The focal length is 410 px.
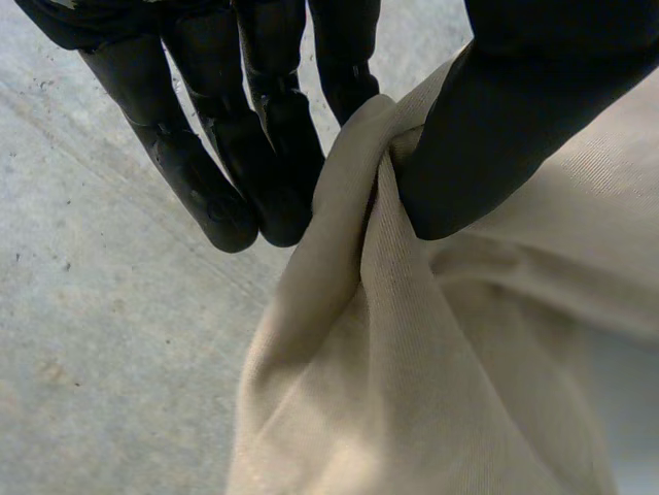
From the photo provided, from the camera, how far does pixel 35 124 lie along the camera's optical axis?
21.65 inches

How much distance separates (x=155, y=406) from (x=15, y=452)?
175 millimetres

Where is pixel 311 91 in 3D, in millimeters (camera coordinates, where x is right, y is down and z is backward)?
(-34, -285, -719)

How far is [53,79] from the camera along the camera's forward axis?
556 mm

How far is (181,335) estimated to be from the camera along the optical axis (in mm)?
589

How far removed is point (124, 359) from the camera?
567mm

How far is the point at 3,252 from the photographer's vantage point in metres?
0.535

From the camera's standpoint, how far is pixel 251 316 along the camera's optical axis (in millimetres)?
628

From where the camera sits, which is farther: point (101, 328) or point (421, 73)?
point (421, 73)

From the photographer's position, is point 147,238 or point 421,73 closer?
point 147,238

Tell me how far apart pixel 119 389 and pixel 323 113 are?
1.795ft

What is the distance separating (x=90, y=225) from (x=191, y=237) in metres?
0.137

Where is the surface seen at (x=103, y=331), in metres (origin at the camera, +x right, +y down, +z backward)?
(-0.318, 0.113, -0.562)

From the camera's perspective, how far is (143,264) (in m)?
0.583

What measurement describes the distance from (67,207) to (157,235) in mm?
123

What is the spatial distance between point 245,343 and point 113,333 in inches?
7.29

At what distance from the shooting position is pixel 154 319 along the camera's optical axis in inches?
22.81

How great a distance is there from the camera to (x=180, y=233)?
1.965ft

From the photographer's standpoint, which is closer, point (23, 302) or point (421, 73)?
point (23, 302)

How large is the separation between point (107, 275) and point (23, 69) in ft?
0.987

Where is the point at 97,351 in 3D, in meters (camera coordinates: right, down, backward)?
(-0.324, 0.139, -0.558)
